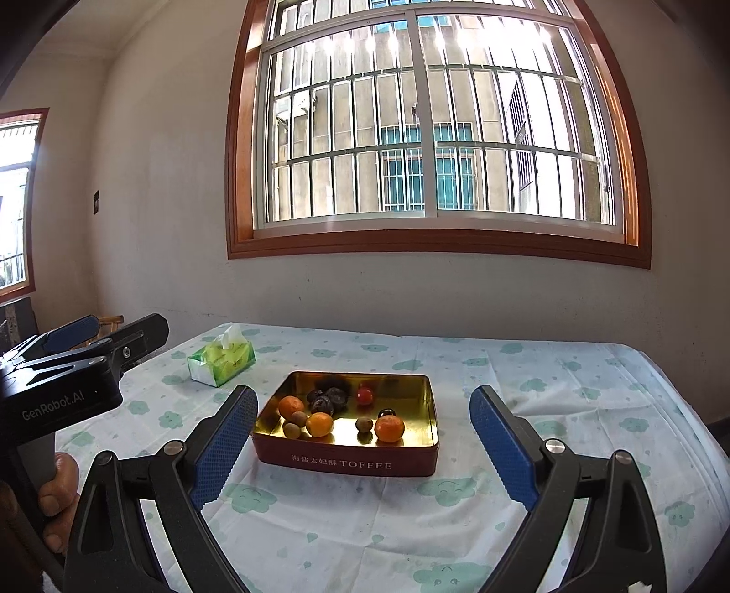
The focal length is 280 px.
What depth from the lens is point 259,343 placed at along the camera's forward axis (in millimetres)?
735

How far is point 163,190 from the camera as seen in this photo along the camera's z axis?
1082 mm

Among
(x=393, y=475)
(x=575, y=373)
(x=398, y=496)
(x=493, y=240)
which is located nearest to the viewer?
(x=398, y=496)

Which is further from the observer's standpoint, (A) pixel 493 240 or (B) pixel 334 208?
(B) pixel 334 208

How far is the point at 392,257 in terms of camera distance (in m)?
0.831

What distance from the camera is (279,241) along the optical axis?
3.057 ft

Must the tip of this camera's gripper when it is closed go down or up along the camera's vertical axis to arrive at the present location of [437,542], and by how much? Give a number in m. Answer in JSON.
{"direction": "down", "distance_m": 0.192}

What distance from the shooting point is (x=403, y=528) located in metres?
0.223

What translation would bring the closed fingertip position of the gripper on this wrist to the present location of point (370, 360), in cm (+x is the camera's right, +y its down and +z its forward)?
(1.3, 7.6, 49.9)

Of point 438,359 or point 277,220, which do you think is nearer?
point 438,359

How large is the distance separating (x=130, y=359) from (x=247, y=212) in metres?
1.077

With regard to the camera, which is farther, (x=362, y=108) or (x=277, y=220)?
(x=277, y=220)

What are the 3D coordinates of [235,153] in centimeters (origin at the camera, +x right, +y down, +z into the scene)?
(-50.6, -62.0, 89.8)

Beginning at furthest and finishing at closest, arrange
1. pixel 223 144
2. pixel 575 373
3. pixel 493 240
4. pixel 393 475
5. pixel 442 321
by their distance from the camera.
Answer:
pixel 223 144
pixel 442 321
pixel 493 240
pixel 575 373
pixel 393 475

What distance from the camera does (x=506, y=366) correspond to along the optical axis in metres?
0.547

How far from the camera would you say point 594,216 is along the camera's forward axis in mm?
755

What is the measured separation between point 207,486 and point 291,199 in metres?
1.223

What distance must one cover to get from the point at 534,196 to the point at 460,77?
1.822 ft

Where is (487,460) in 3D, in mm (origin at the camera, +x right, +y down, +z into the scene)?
(160, 195, 303)

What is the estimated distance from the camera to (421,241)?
0.784 meters

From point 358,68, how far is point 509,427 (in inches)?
52.63

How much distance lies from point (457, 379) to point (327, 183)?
0.920 metres

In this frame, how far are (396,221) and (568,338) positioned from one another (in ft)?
2.196

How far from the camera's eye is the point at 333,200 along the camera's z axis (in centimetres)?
107.5

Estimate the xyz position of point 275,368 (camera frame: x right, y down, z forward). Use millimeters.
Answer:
(-196, 127, 594)

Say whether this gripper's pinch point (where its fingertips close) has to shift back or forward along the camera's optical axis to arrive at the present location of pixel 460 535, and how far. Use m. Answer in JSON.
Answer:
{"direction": "forward", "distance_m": 0.075}

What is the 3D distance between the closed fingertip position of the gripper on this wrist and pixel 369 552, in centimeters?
20.7
